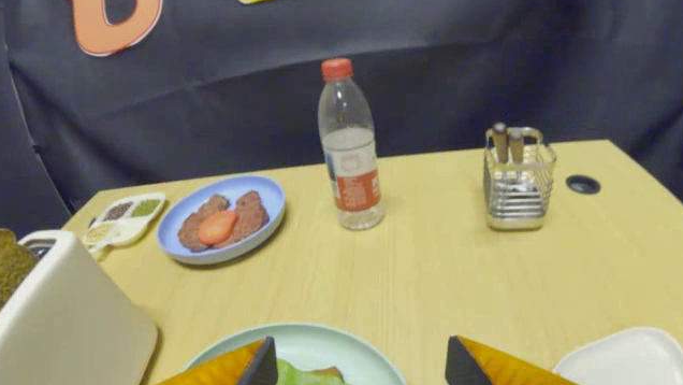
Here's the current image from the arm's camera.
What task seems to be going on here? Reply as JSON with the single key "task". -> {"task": "preparing or assembling food on a plate"}
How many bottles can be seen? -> There is one bottle.
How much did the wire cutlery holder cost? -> I can't tell what the cutlery holder cost from the photo.
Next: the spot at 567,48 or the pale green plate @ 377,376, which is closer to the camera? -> the pale green plate @ 377,376
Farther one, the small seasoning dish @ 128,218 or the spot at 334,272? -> the small seasoning dish @ 128,218
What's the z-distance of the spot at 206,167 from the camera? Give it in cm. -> 80.6 centimetres
